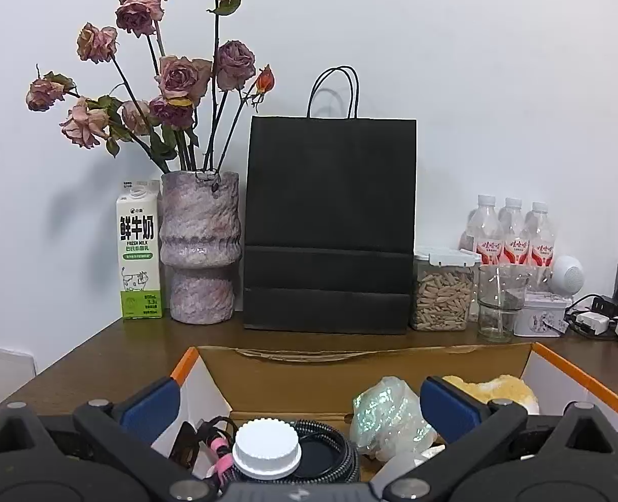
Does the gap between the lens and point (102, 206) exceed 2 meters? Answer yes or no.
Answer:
no
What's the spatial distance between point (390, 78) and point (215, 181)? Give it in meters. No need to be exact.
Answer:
Roughly 0.38 meters in a straight line.
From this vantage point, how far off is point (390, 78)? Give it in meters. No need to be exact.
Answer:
0.64 meters, roughly.
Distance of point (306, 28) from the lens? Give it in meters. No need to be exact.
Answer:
Roughly 0.63 meters.
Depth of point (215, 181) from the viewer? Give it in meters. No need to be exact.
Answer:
Roughly 0.56 meters.
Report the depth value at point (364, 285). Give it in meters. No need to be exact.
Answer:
Around 0.57 meters.
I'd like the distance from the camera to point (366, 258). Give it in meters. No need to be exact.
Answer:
0.57 meters.
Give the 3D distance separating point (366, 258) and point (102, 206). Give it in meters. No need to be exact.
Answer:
My estimate is 0.53 meters.
